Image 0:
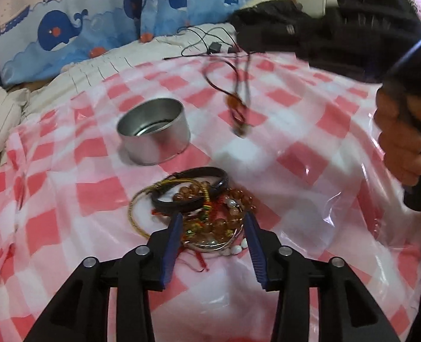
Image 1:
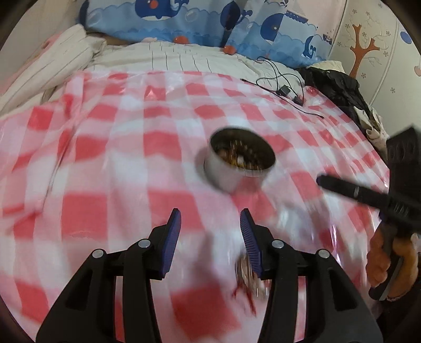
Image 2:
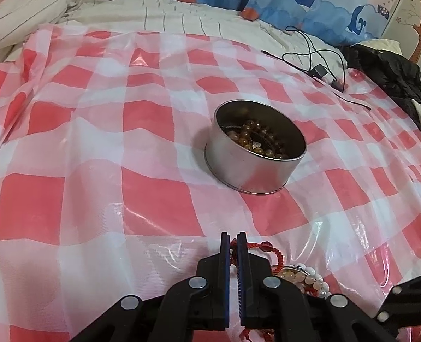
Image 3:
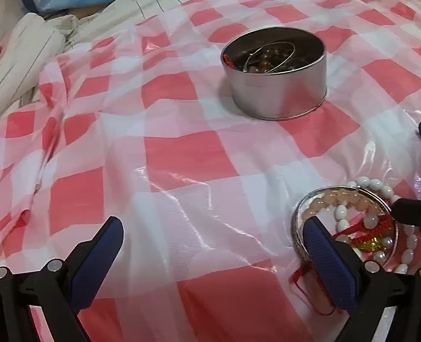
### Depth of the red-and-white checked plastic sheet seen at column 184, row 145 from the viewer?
Estimated at 6.4 inches.

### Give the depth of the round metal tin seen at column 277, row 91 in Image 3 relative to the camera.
It's roughly 6.3 inches from the lens.

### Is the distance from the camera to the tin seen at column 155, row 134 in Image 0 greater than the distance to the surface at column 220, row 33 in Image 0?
no

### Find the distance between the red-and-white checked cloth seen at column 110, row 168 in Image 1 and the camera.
6.4 inches, roughly.

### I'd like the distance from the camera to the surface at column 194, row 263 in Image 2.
Close to 5.1 inches.

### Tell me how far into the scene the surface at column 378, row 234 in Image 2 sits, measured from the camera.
Around 7.5 inches.

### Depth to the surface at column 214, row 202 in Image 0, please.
Around 6.6 inches.

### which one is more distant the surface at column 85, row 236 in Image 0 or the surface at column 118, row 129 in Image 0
The more distant is the surface at column 118, row 129 in Image 0.

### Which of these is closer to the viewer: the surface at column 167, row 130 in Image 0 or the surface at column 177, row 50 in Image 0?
Pretty sure it's the surface at column 167, row 130 in Image 0.

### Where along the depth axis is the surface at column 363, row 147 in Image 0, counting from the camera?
Roughly 7.8 inches.

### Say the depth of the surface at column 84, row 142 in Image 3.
The surface at column 84, row 142 in Image 3 sits about 7.7 inches away.

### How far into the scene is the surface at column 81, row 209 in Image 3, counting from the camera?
I'd say 5.9 inches.

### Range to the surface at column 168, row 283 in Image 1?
The depth is 4.4 inches.

